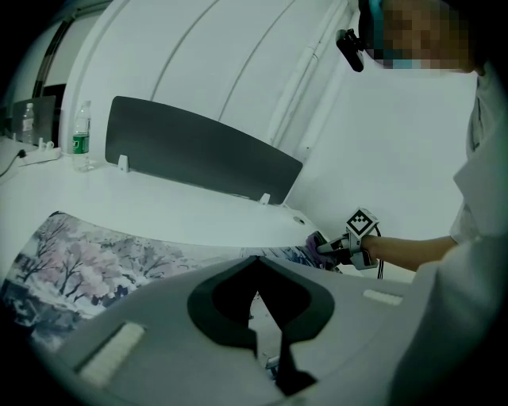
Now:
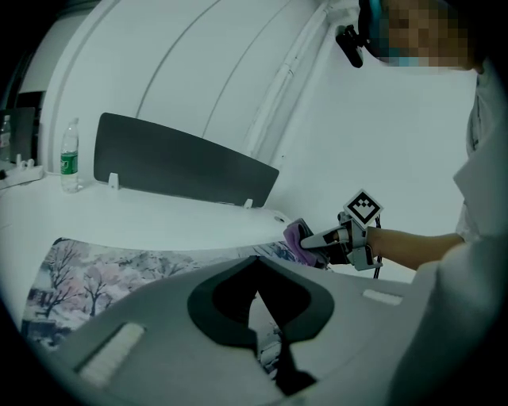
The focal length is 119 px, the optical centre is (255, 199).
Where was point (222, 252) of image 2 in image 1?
[222, 251]
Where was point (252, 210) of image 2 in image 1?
[268, 207]
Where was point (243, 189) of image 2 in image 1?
[261, 182]
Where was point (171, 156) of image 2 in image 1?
[182, 140]
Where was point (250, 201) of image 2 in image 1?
[267, 196]
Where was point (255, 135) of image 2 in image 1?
[277, 121]
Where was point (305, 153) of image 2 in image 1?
[333, 147]
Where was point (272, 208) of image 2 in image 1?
[292, 206]
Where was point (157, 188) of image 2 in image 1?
[167, 174]
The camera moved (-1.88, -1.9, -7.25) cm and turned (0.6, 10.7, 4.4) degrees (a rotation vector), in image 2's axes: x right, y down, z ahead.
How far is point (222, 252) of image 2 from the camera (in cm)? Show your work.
Match in image 1: (222, 251)
Lens distortion: small
With the camera's turn undone = (222, 251) rotated by (-0.6, -10.7, -4.4) degrees = (201, 260)
Disparity in x = 201 - 222 = -21 px
Pixels from centre = 201 - 255 = -54 px
Depth = (focal length × move right - pixels from centre × move ahead) / disparity = (119 × (-1.88) - (-54) × (-7.25)) / (-21) = (-223.72 - 391.5) / (-21) = -615.22 / (-21) = 29.3 cm
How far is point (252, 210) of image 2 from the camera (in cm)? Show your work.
Match in image 1: (268, 207)
Lens distortion: small
With the camera's turn undone = (268, 207) rotated by (-0.6, -10.7, -4.4) degrees = (246, 208)
Disparity in x = 246 - 252 = -6 px, too small to triangulate
Depth ≈ 65.4 cm
